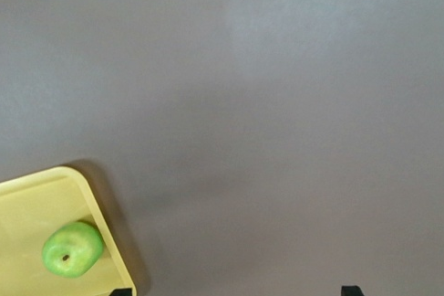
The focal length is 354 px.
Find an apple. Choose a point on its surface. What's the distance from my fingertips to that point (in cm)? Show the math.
Where the fingertips would meet: pixel (237, 293), depth ≈ 16.4 cm
Apple: pixel (72, 249), depth ≈ 51.3 cm
Ahead = object depth − fingertip depth = 51.3 − 16.4 = 34.9 cm
Right of the fingertips ≈ -26.5 cm
Down from the fingertips ≈ 6.3 cm
Straight-line distance = √(ahead² + right² + down²) = √(34.9² + (-26.5)² + 6.3²) = 44.3 cm
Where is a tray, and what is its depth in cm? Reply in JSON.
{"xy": [13, 219], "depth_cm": 56.5}
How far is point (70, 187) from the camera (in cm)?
55.1
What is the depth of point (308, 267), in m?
0.62
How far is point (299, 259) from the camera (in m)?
0.61
